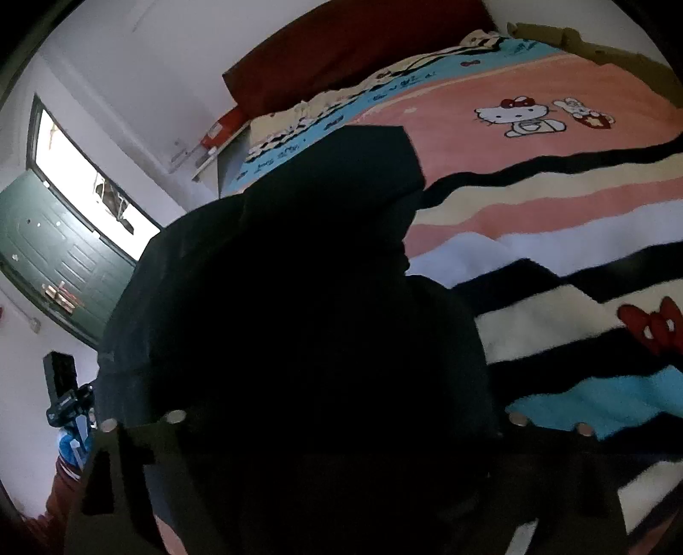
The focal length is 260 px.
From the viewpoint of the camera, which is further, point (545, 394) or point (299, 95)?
point (299, 95)

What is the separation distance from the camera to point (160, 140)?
0.99m

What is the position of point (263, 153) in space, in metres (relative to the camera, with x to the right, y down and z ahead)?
(-0.392, -0.653, 1.074)

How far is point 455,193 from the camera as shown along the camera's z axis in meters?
0.28

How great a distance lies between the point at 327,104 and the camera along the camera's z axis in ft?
3.28

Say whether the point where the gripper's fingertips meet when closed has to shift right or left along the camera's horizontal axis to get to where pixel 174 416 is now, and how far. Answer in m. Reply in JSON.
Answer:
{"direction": "left", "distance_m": 0.061}

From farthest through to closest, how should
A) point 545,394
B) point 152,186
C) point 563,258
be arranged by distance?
point 152,186 > point 563,258 > point 545,394

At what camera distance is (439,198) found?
0.30 m

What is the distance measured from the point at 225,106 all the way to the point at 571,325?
1.93 meters

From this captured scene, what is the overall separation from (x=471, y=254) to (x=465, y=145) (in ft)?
0.79

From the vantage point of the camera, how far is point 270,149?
1.05m

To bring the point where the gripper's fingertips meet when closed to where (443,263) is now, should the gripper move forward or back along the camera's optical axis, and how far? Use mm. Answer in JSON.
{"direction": "forward", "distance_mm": 106}

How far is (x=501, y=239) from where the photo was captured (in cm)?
21.3

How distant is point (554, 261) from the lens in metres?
0.17

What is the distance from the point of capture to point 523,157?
0.850 ft

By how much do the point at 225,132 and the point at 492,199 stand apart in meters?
1.49

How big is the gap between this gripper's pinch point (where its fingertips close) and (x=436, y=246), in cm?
17.3

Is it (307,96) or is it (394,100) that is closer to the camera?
(394,100)

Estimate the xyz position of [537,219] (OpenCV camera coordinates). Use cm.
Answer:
(18.7, -7.1, 20.2)

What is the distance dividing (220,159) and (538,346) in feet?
5.03

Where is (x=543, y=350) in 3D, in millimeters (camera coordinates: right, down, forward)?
(138, 41, 143)

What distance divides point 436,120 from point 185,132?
4.816 feet

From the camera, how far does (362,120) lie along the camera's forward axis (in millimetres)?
651

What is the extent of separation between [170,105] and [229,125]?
1.530ft

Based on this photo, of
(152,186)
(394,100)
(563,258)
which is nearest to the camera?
(563,258)

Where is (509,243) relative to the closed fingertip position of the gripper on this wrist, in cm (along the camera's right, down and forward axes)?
(14.7, -8.1, 7.7)
